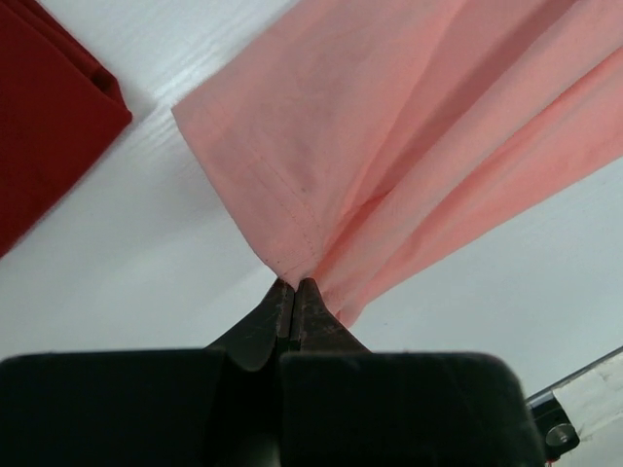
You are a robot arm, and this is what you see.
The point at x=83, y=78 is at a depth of 17.9 cm.
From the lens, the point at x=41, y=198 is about 20.3 cm away.
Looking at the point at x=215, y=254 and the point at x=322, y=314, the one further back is the point at x=215, y=254.
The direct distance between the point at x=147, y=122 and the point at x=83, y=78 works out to 4.0 cm.
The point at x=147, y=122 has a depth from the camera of 21.4 cm.
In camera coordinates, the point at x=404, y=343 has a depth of 30.3 cm.
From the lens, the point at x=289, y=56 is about 20.5 cm away.
